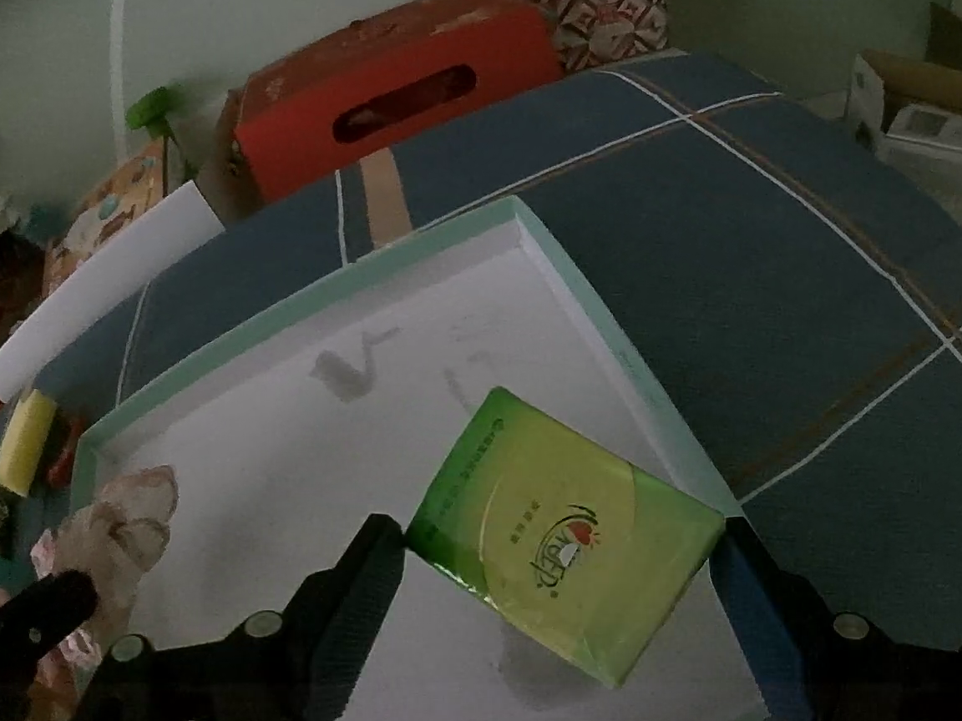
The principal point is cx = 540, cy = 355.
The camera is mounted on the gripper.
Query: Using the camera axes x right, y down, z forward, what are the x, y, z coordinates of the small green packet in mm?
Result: 7, 35, 106
